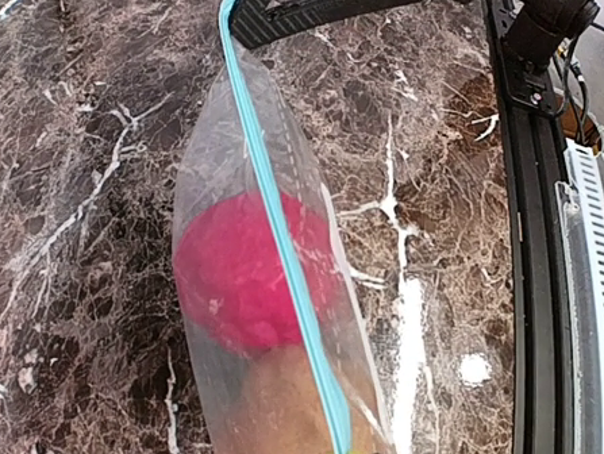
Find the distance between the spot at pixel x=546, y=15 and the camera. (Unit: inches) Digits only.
16.2

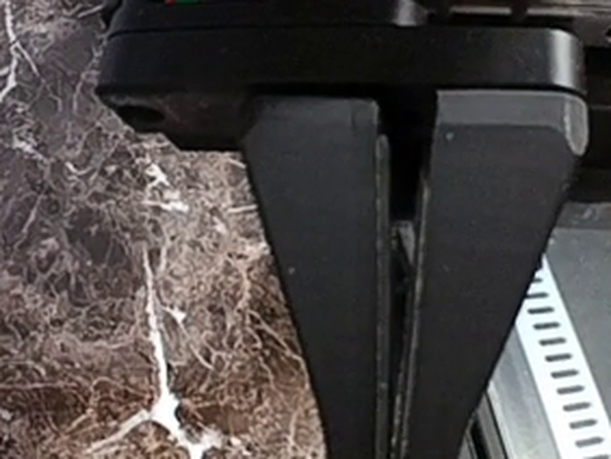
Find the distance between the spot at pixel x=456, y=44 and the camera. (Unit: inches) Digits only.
3.7

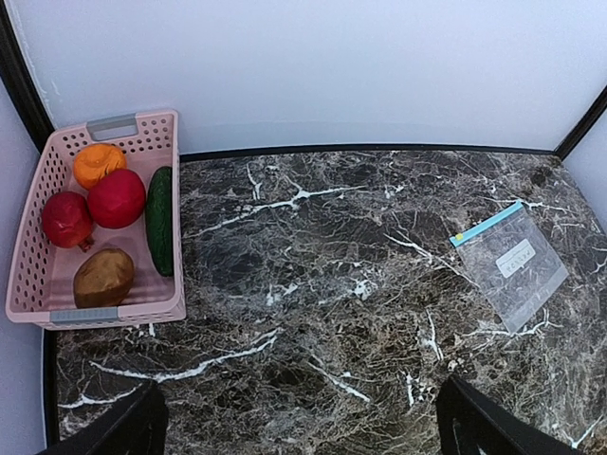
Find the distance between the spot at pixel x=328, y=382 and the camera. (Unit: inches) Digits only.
13.3

